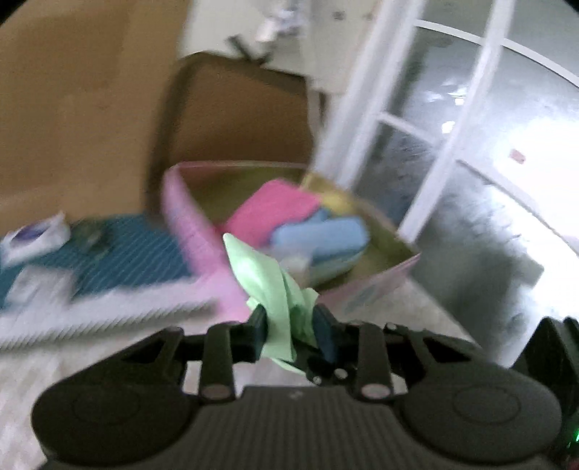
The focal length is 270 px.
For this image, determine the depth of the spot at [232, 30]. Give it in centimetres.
Approx. 31.6 centimetres.
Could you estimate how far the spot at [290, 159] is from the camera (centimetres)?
Approx. 54.7 centimetres.
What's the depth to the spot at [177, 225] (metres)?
Approx. 0.337 metres.
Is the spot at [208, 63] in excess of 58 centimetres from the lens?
No.
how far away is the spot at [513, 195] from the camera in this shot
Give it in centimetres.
Approx. 35.2 centimetres.
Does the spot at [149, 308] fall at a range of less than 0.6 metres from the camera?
Yes.
